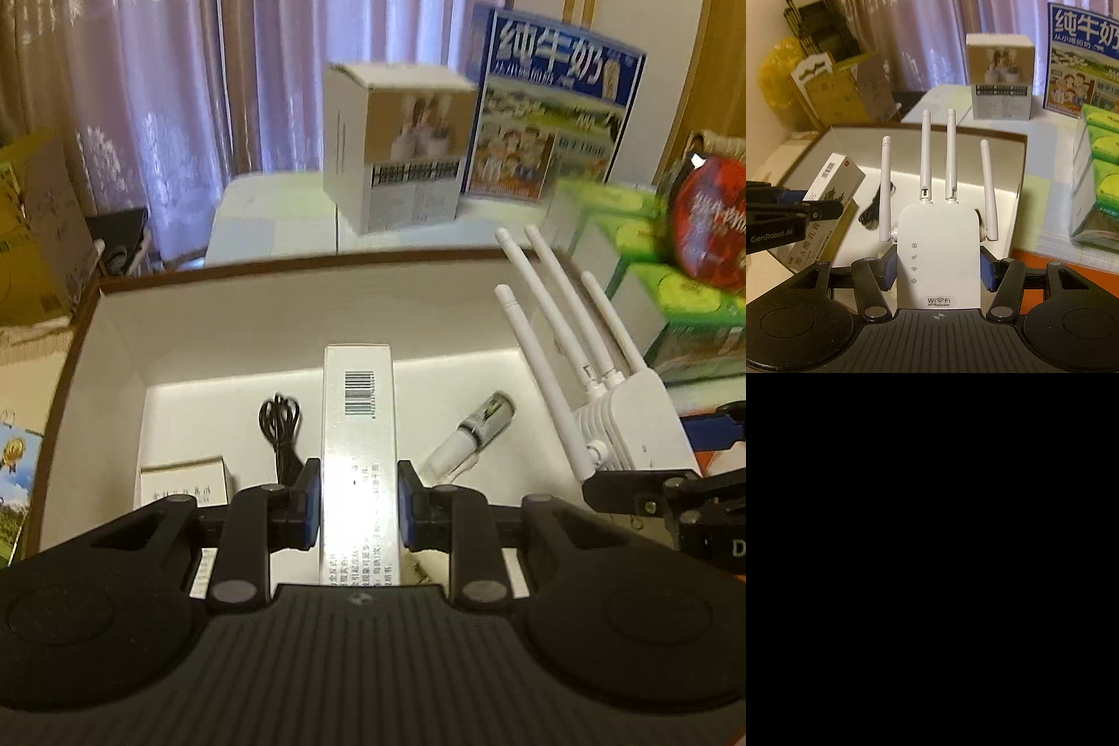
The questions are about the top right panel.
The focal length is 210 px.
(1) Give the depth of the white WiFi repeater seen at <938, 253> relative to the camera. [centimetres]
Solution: Roughly 12.3 cm from the viewpoint.
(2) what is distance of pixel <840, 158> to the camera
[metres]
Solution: Looks like 0.204 m.
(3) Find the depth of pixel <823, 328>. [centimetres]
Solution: Around 4.4 cm.
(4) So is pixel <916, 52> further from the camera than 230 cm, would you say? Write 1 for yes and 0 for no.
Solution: 0
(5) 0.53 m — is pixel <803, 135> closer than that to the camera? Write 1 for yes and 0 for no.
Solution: 0
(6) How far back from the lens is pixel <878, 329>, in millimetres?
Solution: About 48 mm from the camera.
